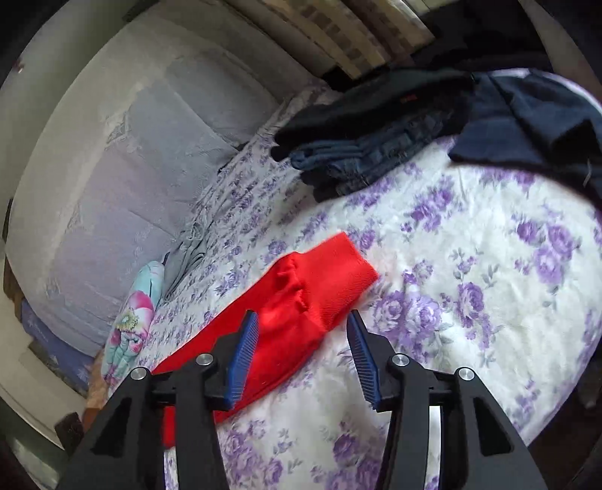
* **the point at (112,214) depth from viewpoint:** 74.6 cm
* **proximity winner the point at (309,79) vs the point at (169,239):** The point at (309,79)
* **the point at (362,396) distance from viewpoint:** 11.0 cm
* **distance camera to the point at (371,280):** 15.3 cm
